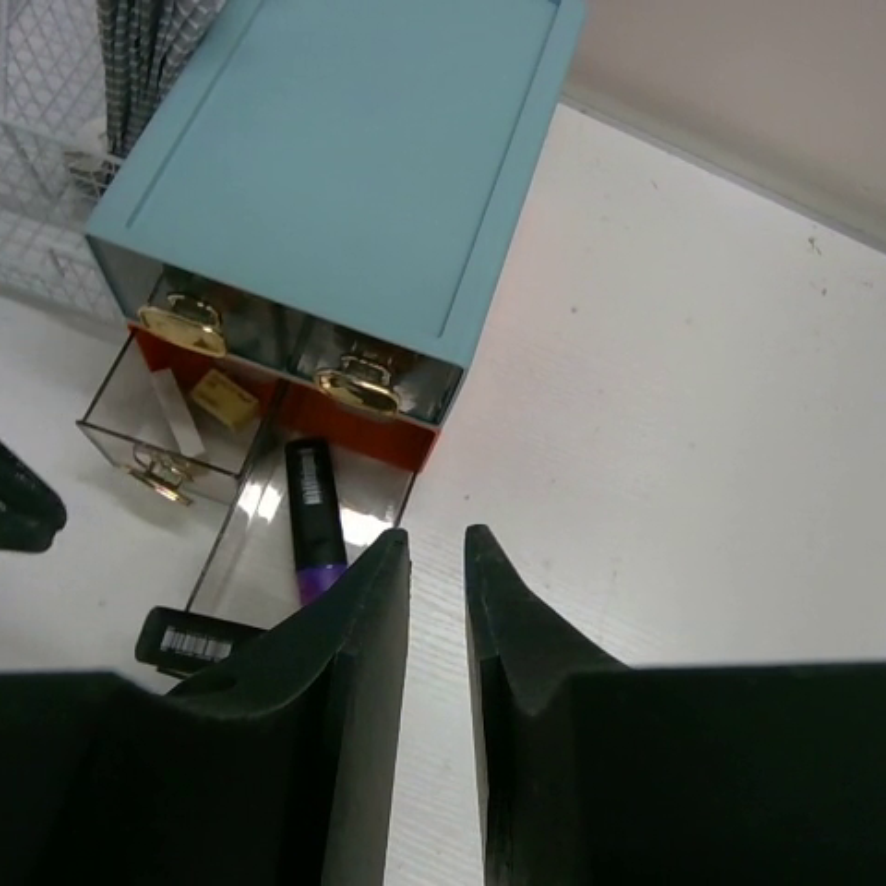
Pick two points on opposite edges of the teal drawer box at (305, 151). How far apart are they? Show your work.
Physical span ≈ 15.9 cm
Endpoints: (162, 105), (515, 220)
Span in the image = √((515 - 162)² + (220 - 105)²) = 371 px
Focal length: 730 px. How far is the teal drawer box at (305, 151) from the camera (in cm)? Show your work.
Depth = focal length · physical span / span in the image = 730 · 15.9 / 371 = 31.3 cm
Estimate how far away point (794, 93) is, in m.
0.514
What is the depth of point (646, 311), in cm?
50.5
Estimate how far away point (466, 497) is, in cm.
43.2
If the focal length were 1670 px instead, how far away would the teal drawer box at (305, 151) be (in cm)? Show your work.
Depth = focal length · physical span / span in the image = 1670 · 15.9 / 371 = 71.6 cm
